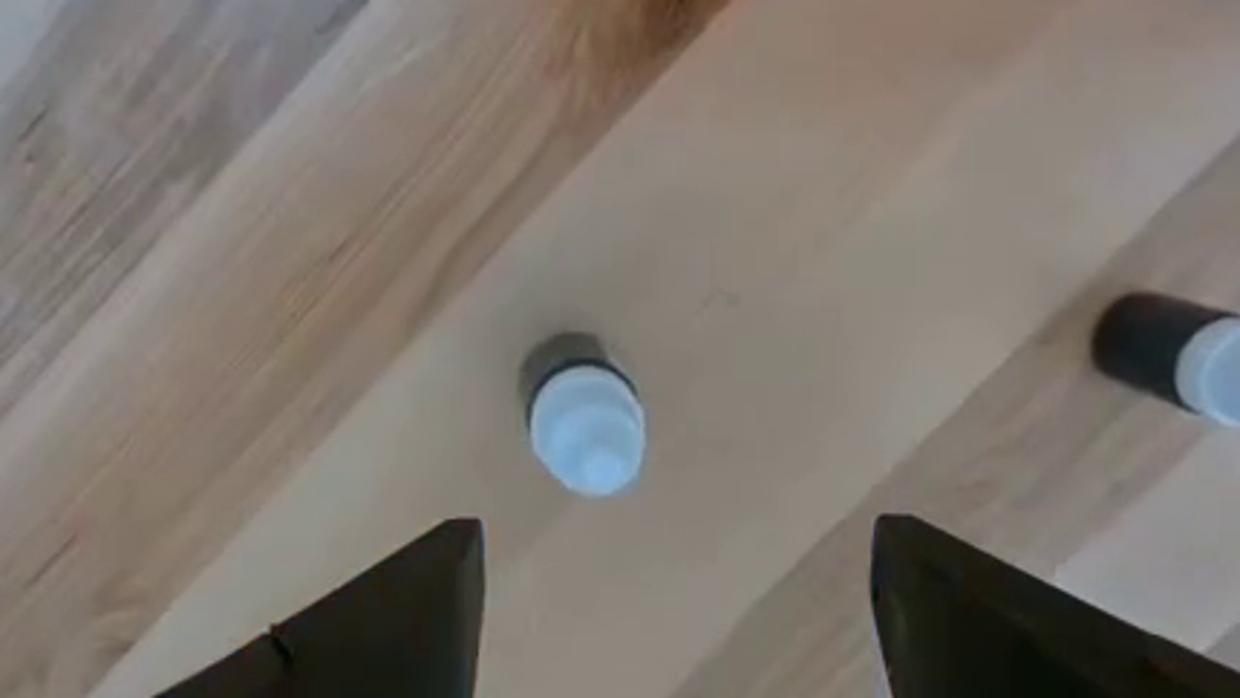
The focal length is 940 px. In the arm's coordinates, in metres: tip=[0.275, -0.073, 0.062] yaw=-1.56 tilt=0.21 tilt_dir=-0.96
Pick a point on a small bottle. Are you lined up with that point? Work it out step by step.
Small bottle: pixel (1192, 353)
Spot straight below the gripper: (627, 474)
Gap right in the picture ≈ 0.103 m
Gap up in the picture ≈ 0.015 m
Picture right, in the arm's axes = (cos(yaw), sin(yaw)) = (cos(-1.56), sin(-1.56)) = (0.011, -1.000)
Picture up, in the arm's axes = (-sin(yaw), cos(yaw)) = (1.000, 0.011)
Move = gap right · picture right + gap up · picture up = 0.103 · (0.011, -1.000) + 0.015 · (1.000, 0.011) = (0.016, -0.103) m
Target = tip + move = (0.275, -0.073) + (0.016, -0.103) = (0.291, -0.176) m
Length of the move = √(0.016² + (-0.103)²) = 0.104 m
Lined up (within 0.02 m)? 0.104 ≥ 0.02, so no
